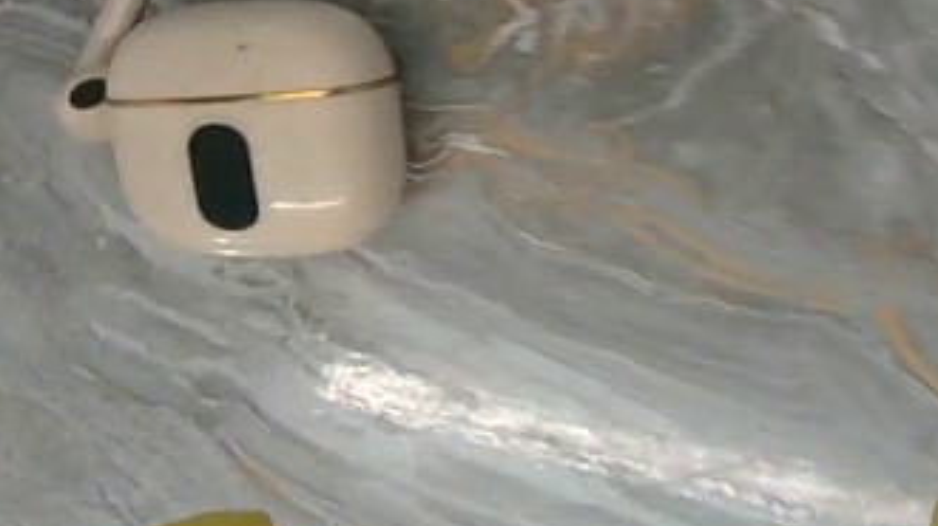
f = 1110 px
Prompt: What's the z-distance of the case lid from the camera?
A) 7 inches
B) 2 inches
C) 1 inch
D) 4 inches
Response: A)

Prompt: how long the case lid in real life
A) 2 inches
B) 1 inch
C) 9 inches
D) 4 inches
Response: A)

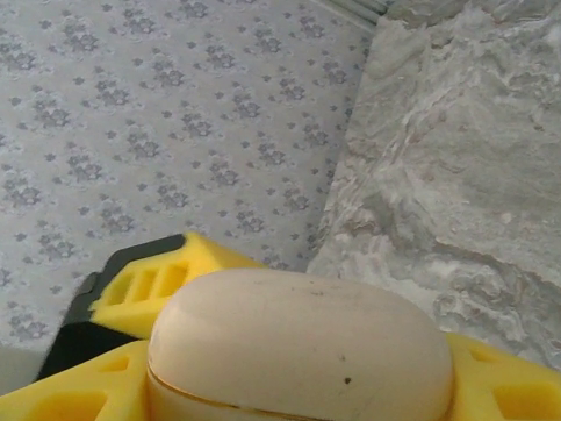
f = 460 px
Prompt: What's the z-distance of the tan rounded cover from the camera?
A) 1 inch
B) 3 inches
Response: B)

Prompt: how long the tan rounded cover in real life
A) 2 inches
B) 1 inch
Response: A)

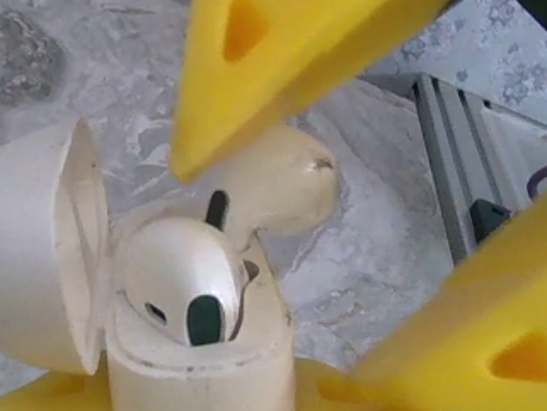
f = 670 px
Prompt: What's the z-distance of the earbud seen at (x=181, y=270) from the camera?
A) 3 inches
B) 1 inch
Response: A)

